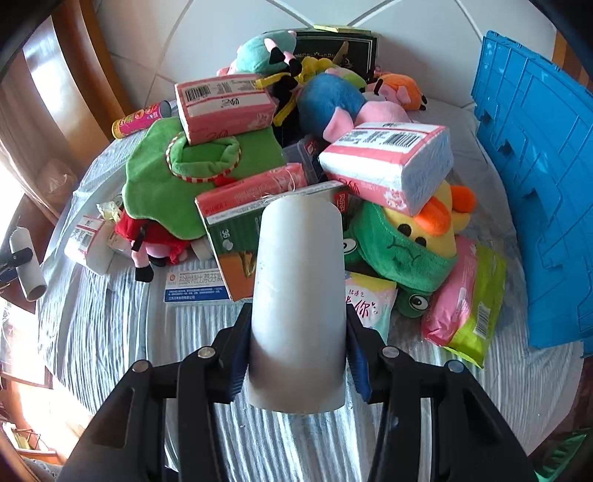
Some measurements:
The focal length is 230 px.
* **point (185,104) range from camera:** 0.207 metres
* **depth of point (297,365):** 0.083 metres
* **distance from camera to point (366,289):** 0.209 metres
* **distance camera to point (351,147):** 0.206 metres
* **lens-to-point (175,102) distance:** 0.583 metres
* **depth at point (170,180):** 0.230 metres
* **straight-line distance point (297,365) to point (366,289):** 0.143 metres
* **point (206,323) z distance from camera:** 0.251 metres
